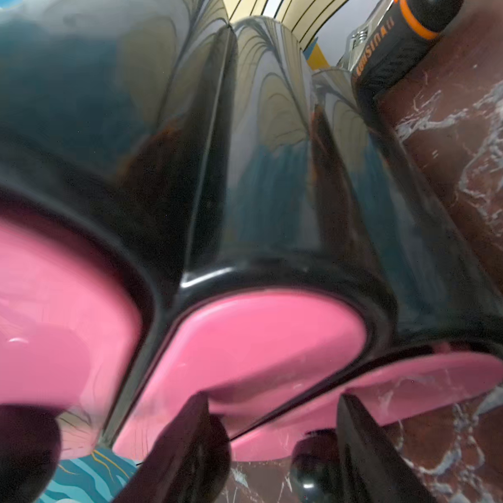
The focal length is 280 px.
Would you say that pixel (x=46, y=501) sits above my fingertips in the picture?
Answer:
No
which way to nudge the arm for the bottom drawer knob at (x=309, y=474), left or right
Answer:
Right
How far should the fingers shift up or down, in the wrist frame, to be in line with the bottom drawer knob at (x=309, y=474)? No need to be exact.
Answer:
5 centimeters down
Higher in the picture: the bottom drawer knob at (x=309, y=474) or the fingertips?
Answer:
The fingertips
